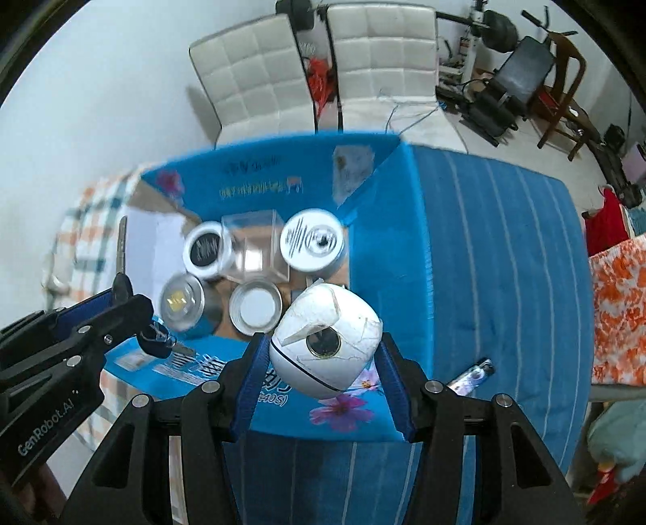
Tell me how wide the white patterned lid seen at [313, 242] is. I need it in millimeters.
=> around 69 mm
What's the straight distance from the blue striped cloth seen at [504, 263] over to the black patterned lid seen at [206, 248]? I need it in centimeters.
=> around 38.1 cm
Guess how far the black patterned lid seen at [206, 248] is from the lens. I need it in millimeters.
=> around 288 mm
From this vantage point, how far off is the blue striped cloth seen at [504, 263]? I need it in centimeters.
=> around 25.6 cm
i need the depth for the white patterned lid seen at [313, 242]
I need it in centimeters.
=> around 25.3 cm
